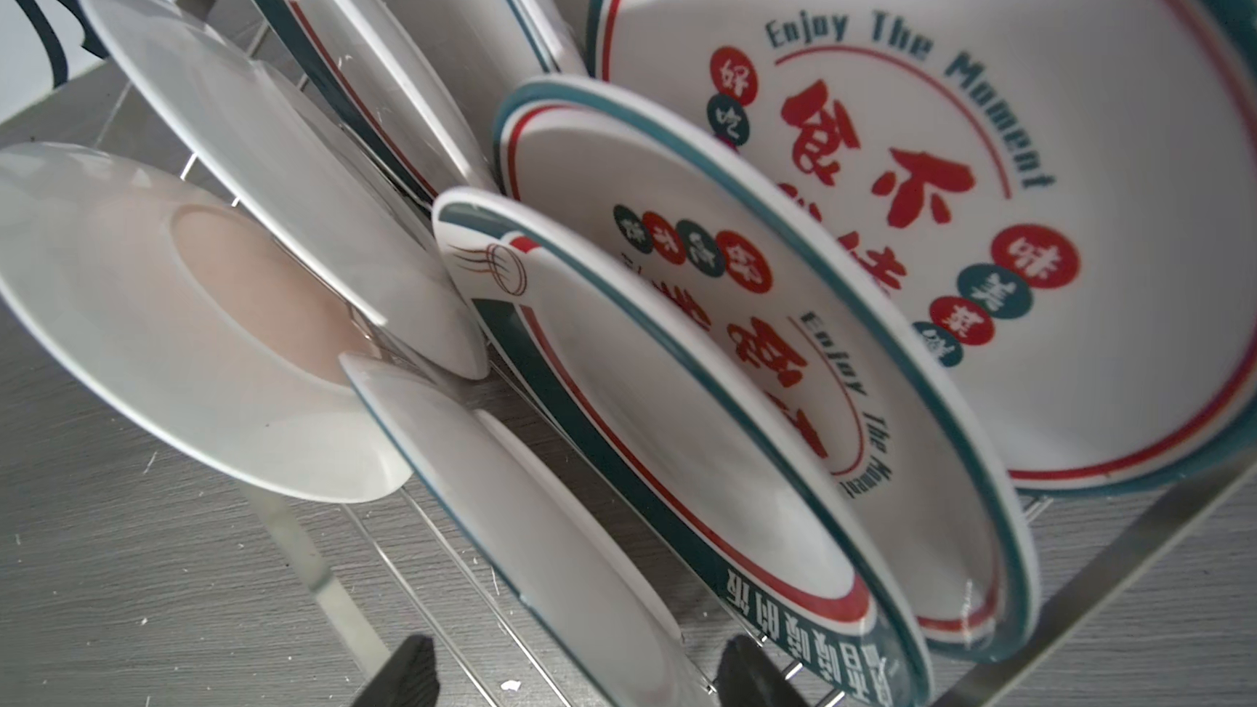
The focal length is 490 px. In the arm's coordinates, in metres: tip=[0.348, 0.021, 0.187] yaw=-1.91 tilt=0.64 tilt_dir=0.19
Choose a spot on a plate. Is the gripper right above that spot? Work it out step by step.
Plate: at (1030, 112)
Where the gripper would land: (672, 533)
Gap right in the picture: about 0.091 m
Gap up in the picture: about 0.104 m
Picture right, in the arm's axes = (cos(yaw), sin(yaw)) = (cos(-1.91), sin(-1.91)) = (-0.333, -0.943)
Picture up, in the arm's axes = (-sin(yaw), cos(yaw)) = (0.943, -0.333)
Move = gap right * picture right + gap up * picture up = 0.091 * (-0.333, -0.943) + 0.104 * (0.943, -0.333) = (0.068, -0.120) m
Target = tip + move = (0.348, 0.021) + (0.068, -0.120) = (0.416, -0.099) m
Length of the move = sqrt(0.068^2 + (-0.120)^2) = 0.138 m
Lined up (within 0.02 m)? 0.138 >= 0.02, so no
